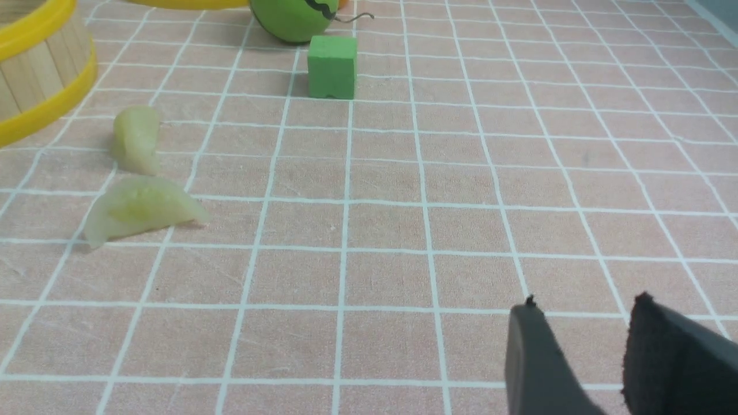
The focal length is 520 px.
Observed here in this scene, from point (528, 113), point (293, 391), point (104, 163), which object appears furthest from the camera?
point (528, 113)

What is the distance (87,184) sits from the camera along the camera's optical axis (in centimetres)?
31.9

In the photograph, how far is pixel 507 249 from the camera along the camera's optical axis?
299 mm

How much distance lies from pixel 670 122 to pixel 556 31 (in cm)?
16.4

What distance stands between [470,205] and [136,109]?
0.225 meters

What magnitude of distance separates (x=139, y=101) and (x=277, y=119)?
0.342 ft

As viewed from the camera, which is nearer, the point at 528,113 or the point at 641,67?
the point at 528,113

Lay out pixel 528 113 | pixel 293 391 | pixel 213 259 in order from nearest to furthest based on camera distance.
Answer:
pixel 293 391 < pixel 213 259 < pixel 528 113

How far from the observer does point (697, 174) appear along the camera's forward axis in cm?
36.1

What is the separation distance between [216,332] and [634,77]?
1.320 ft

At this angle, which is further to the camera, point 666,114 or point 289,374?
point 666,114

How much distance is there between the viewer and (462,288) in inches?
10.93

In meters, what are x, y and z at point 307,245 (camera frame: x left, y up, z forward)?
(0.041, -0.016, 0.293)

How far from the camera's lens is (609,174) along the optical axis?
0.355m

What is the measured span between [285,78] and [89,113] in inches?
5.71

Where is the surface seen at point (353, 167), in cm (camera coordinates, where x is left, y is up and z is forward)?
(1.8, 3.3, 34.5)

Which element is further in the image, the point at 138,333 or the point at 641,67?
the point at 641,67

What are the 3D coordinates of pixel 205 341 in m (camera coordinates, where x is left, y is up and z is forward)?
(0.081, -0.058, 0.245)

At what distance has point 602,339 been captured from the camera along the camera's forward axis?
26.0 centimetres

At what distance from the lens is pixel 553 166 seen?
0.359m

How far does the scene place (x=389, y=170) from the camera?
34.6cm

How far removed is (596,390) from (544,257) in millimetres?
81

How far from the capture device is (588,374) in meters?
0.244
